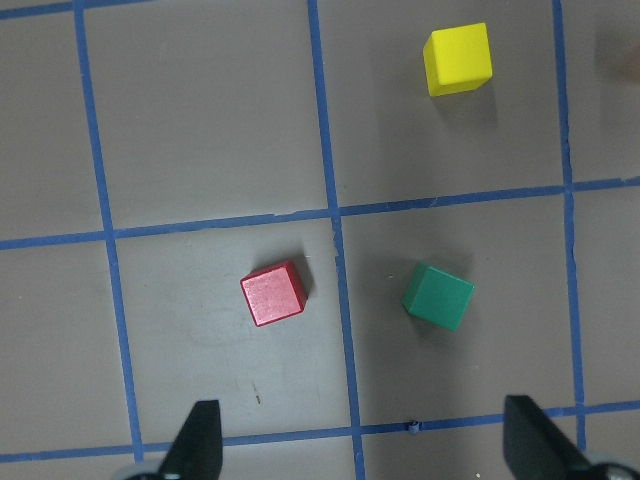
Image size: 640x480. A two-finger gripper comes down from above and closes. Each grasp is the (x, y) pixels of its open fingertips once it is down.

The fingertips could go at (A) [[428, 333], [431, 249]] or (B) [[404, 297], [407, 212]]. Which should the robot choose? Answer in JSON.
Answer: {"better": "A", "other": "finger_hits_object"}

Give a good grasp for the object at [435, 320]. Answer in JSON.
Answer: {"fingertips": [[410, 323], [463, 262]]}

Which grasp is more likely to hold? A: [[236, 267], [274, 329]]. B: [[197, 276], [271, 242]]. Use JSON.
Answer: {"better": "A", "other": "misses"}

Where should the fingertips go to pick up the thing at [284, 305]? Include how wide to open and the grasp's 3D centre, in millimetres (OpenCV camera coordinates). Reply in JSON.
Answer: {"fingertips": [[242, 301], [308, 278]], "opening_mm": 71, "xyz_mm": [-48, 49, 469]}

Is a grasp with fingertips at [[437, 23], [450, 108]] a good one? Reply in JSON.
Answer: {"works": true}

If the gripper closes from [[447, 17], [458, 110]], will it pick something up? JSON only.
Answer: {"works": true}

